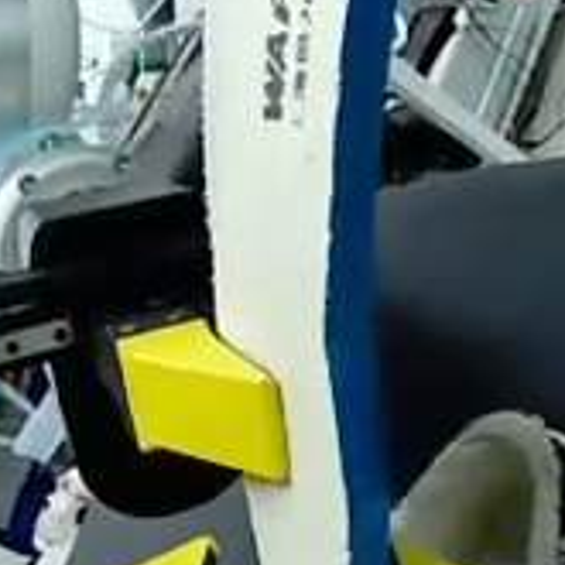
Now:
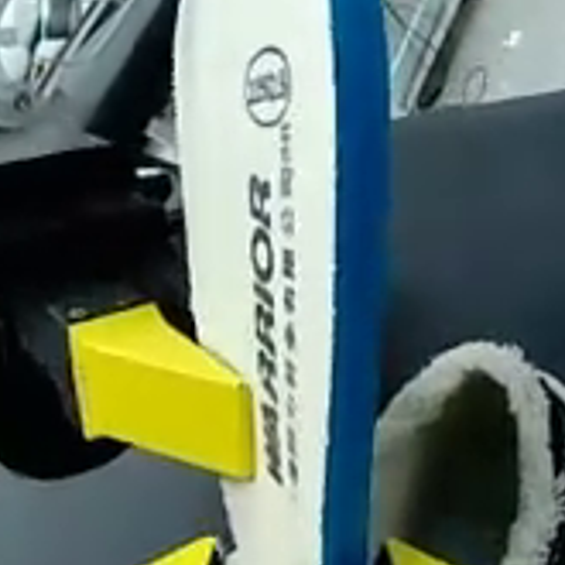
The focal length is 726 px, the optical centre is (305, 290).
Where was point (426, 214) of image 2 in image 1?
[486, 268]
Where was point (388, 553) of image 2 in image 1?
moved
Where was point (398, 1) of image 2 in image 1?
[490, 22]
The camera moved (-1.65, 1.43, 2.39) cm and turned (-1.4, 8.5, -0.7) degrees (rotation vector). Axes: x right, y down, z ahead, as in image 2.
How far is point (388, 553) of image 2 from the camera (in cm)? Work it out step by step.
In image 1: it moved, so can't triangulate
Depth ≈ 11.5 cm
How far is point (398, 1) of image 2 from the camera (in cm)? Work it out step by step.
In image 1: (490, 22)
Lens distortion: too large to triangulate
Depth ≈ 175.2 cm
